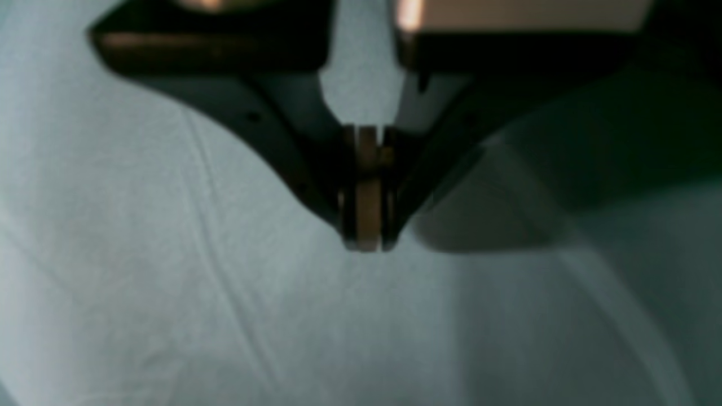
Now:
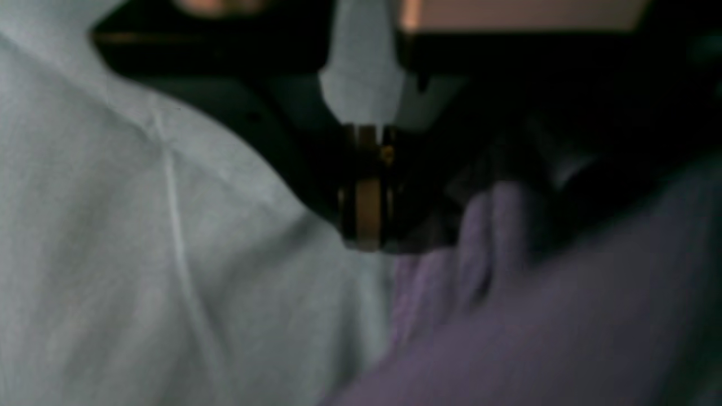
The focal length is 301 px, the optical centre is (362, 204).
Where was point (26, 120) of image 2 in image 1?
out of view
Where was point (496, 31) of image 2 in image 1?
on the gripper
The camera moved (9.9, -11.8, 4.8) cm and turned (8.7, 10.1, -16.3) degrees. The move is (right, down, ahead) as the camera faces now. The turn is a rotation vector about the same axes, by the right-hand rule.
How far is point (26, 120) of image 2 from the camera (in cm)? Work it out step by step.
In image 1: out of view, so can't triangulate
Depth ≈ 13.0 cm
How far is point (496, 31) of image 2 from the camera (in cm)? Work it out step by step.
In image 1: it moves with the camera, so can't triangulate
Depth ≈ 3.5 cm
